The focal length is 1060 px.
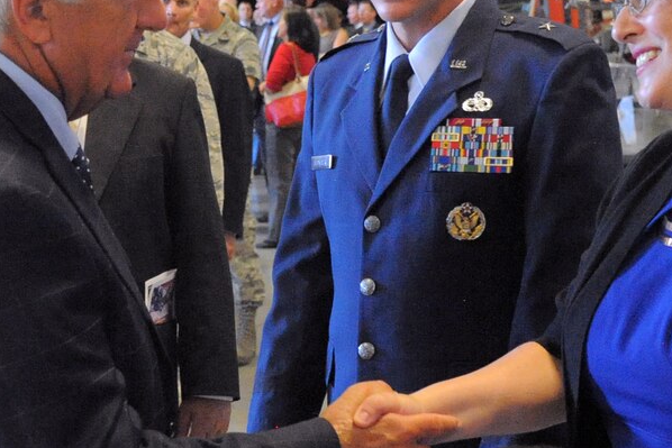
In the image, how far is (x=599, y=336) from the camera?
1408mm

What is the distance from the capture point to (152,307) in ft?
6.80

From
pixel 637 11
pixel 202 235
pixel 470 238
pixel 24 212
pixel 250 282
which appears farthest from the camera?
pixel 250 282

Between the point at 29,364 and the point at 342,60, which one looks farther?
the point at 342,60

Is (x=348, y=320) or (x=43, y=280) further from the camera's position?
(x=348, y=320)

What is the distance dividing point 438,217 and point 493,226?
0.31 feet

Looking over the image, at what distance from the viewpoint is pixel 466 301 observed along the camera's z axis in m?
1.74

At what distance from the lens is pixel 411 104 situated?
5.93 feet

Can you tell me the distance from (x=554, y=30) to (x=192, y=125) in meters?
0.78

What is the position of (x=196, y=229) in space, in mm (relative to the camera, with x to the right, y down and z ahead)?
(-280, 11, 2150)

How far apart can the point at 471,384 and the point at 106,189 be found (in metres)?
0.86

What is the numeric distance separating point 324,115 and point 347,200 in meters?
0.21

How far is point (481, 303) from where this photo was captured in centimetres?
174

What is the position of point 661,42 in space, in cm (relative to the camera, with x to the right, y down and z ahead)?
(42, -24, 135)

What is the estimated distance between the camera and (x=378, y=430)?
4.53ft

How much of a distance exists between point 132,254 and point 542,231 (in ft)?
2.71

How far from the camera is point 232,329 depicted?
2.17 meters

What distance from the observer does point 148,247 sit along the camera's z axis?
2109 mm

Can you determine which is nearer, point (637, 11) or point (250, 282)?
point (637, 11)

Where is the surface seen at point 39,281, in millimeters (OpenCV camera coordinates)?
(-291, 56, 1066)

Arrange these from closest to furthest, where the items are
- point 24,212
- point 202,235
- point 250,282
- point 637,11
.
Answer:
1. point 24,212
2. point 637,11
3. point 202,235
4. point 250,282

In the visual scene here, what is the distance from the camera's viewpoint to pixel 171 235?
2165mm

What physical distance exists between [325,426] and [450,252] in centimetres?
52
